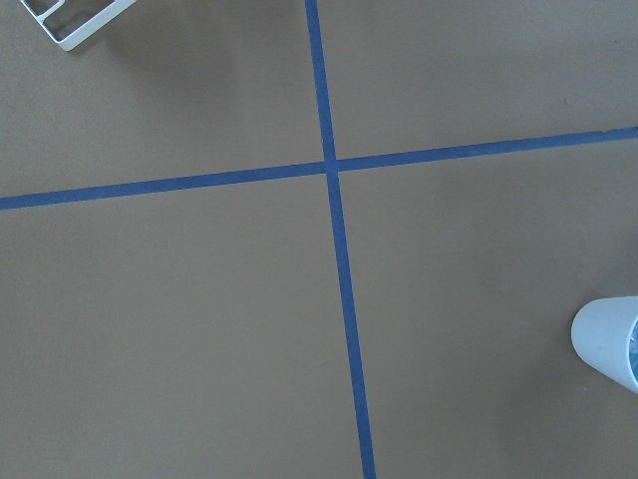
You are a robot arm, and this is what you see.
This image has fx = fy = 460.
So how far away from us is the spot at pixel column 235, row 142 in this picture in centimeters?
38.0
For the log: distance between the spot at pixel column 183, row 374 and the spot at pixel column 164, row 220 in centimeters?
12.5
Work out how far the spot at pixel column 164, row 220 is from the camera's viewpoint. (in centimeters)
37.6
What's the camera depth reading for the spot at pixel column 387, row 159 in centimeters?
38.4
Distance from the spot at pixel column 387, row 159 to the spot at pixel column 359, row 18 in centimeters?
12.1
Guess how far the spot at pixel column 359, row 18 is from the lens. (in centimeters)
38.9
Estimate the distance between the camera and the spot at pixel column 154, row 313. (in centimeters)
37.2
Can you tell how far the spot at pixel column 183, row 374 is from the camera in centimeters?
37.1
